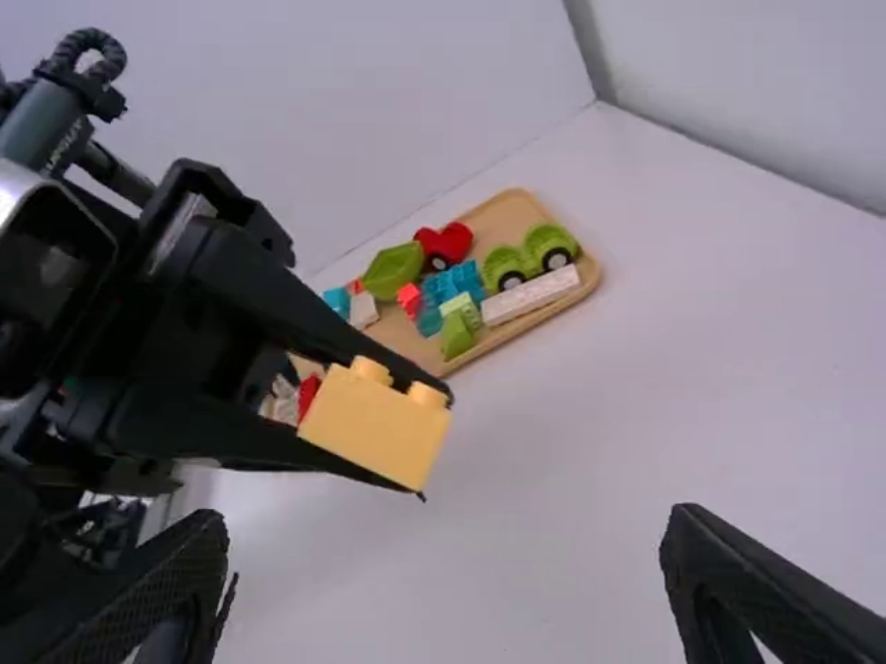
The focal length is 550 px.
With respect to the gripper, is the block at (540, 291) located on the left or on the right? right
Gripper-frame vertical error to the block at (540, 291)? 10.9 centimeters down
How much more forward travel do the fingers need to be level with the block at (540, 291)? 40.5 centimeters
